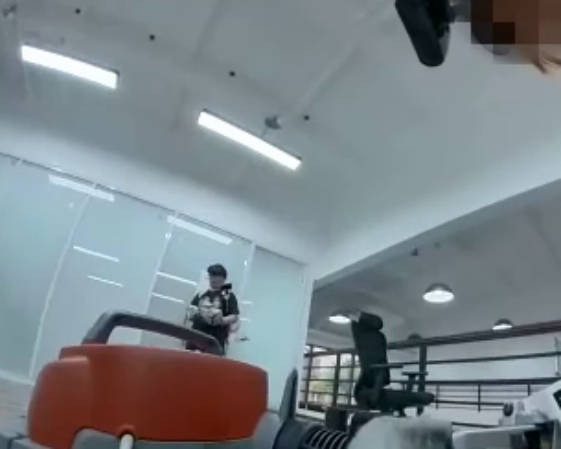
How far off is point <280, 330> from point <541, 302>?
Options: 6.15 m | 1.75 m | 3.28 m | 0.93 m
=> 6.15 m
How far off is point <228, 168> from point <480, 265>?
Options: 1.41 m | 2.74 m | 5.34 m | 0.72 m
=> 5.34 m
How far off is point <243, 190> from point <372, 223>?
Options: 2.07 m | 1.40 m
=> 2.07 m
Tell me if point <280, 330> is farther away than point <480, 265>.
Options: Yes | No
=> No
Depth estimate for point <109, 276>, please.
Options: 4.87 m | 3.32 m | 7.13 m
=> 3.32 m
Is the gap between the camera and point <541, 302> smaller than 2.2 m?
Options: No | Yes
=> No
